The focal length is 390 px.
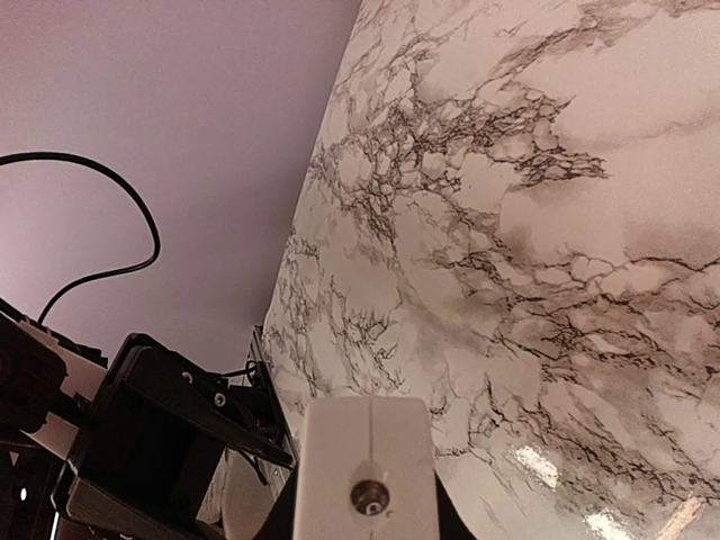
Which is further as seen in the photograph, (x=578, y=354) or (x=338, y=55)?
(x=338, y=55)

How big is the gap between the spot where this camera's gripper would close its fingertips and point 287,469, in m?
0.45

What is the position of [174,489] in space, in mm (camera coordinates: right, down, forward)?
(-84, 106, 151)

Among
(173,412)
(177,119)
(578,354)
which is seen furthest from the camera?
(177,119)

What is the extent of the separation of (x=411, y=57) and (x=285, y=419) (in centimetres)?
49.8

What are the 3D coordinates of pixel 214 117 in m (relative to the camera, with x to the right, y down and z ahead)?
(-0.244, -0.267, 0.628)

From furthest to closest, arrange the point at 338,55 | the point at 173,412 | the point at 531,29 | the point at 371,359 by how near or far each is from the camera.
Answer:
the point at 338,55 > the point at 371,359 > the point at 531,29 > the point at 173,412

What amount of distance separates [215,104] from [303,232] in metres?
0.29

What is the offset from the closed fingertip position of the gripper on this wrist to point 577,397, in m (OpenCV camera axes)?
(0.107, 0.012, 0.064)

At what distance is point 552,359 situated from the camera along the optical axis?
177mm

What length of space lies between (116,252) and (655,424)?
30.45 inches

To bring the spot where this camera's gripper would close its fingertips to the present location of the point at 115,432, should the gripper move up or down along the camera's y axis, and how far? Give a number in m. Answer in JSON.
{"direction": "down", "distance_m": 0.019}

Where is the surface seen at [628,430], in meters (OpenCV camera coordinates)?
(0.121, 0.071, 0.129)

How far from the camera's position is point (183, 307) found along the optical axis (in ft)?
2.36

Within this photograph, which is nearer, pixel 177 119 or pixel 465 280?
pixel 465 280

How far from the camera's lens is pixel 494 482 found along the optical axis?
0.19 meters

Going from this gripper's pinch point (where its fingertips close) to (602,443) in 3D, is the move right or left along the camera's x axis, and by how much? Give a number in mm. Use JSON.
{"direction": "right", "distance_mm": 112}

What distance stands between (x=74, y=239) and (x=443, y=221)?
664 mm

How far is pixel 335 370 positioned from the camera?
40.4cm

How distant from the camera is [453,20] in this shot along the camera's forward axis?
31.4cm

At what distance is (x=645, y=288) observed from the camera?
0.14 meters

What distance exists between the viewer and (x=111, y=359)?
68.9 cm

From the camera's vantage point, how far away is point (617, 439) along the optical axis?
13.3cm

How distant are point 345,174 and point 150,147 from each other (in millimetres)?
379

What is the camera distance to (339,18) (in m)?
0.65

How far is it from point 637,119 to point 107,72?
743mm
